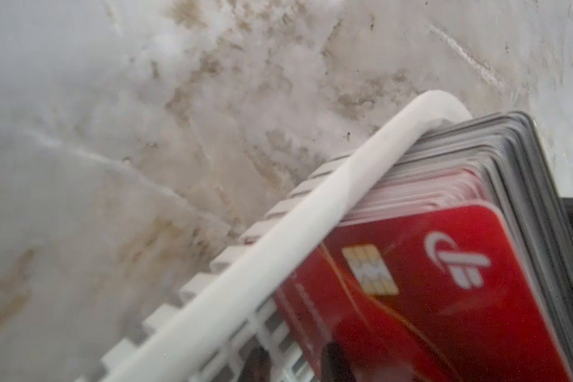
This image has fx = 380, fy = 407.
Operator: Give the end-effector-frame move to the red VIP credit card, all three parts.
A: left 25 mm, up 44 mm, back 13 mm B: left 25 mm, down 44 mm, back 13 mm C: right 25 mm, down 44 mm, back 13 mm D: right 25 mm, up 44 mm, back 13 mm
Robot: D
